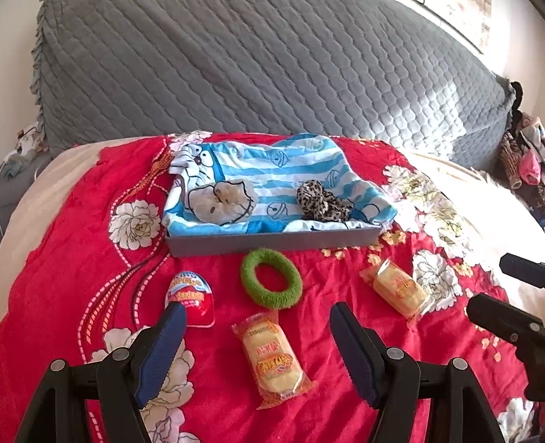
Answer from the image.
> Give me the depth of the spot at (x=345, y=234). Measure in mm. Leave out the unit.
325
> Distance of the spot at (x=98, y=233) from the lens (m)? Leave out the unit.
0.286
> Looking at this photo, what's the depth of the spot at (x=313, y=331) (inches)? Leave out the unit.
9.3
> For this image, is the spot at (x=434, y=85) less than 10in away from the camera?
No
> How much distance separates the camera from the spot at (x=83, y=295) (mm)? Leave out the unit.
214
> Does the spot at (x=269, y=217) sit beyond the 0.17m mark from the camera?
Yes
